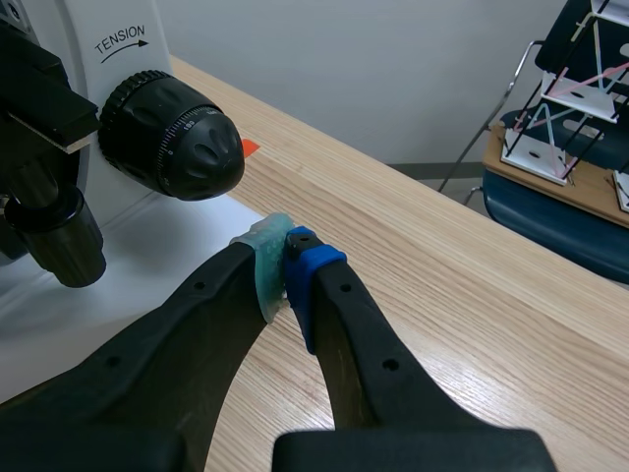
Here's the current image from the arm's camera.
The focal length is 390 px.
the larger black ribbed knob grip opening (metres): 0.067
